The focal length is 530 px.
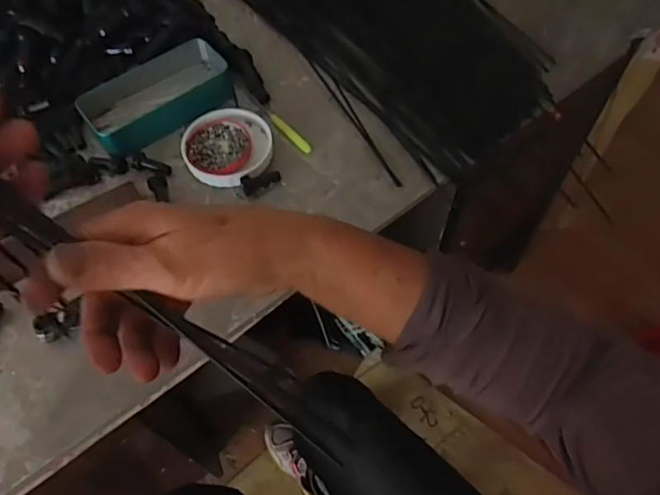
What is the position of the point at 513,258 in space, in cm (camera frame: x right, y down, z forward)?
(46.3, 3.1, 133.3)

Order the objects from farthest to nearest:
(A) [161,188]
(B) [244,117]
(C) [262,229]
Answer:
(B) [244,117]
(A) [161,188]
(C) [262,229]

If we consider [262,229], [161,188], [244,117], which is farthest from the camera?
[244,117]

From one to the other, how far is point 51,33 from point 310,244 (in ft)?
1.70

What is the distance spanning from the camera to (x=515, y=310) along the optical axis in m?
0.32

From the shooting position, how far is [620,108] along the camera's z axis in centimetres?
113.1

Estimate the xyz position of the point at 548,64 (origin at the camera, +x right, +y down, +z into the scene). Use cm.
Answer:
(25.2, -20.8, 62.9)

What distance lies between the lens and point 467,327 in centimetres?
30.2

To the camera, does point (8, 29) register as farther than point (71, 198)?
Yes

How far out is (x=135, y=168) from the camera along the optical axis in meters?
0.55

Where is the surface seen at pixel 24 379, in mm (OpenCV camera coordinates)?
(-257, 112, 440)

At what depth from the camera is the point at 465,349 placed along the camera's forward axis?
1.019ft

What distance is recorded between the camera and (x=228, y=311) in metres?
0.46

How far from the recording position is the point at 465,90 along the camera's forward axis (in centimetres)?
59.6

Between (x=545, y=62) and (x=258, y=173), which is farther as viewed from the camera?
(x=545, y=62)

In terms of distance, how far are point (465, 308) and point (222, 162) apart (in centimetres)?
32.7

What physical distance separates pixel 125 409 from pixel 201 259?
0.767ft

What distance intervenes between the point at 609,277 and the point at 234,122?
0.94m

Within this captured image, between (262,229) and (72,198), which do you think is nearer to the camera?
(262,229)

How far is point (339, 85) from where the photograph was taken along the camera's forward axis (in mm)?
604

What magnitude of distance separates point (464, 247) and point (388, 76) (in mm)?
428

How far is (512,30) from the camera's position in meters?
0.63

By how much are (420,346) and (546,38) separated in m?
0.51
